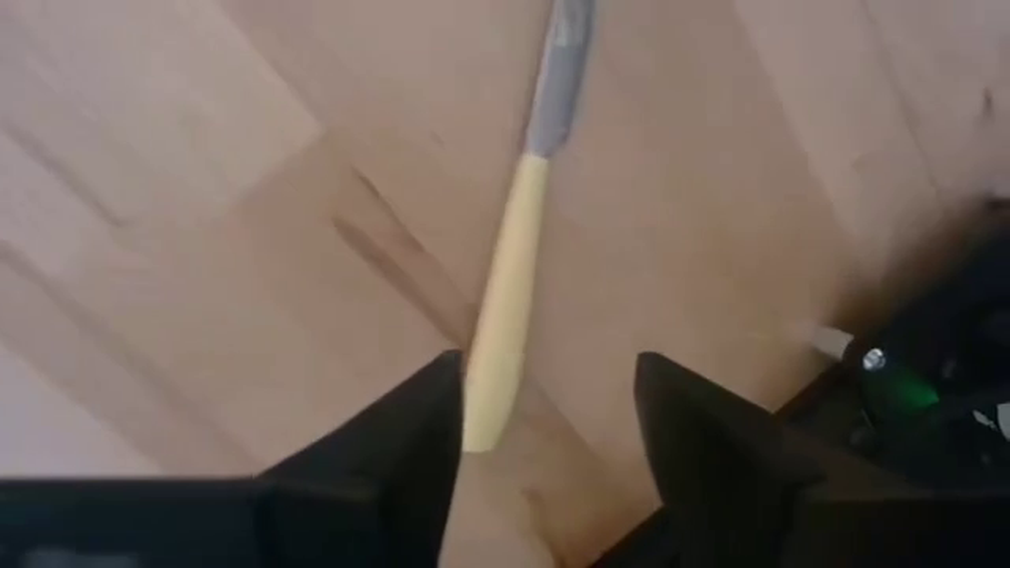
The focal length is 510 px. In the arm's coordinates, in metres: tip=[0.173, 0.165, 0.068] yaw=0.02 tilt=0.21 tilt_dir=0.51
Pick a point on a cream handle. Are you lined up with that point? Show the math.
Cream handle: pixel (502, 317)
Where the gripper would land: (491, 274)
Offset right in the picture ≈ 0.005 m
Offset up in the picture ≈ -0.017 m
Picture right, in the arm's axes = (cos(yaw), sin(yaw)) = (cos(0.02), sin(0.02)) = (1.000, 0.020)
Picture up, in the arm's axes = (-sin(yaw), cos(yaw)) = (-0.020, 1.000)
Move = offset right · picture right + offset up · picture up = 0.005 · (1.000, 0.020) + (-0.017) · (-0.020, 1.000) = (0.005, -0.017) m
Target = tip + move = (0.173, 0.165) + (0.005, -0.017) = (0.178, 0.148) m
Length of the move = √(0.005² + (-0.017)²) = 0.018 m
Lined up (within 0.02 m)? 0.018 < 0.02, so yes
